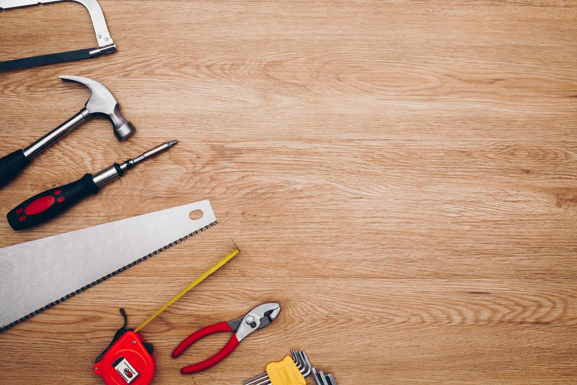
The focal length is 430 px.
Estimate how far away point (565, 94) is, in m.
0.633
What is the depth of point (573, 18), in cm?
63.8
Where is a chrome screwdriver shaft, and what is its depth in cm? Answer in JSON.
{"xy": [128, 164], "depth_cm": 58.1}
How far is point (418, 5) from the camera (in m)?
0.631
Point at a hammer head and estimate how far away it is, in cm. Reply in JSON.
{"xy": [104, 106], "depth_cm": 58.6}
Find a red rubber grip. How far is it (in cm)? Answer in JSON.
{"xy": [202, 335], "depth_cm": 58.0}
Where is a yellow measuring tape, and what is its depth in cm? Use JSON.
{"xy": [192, 285], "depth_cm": 56.6}
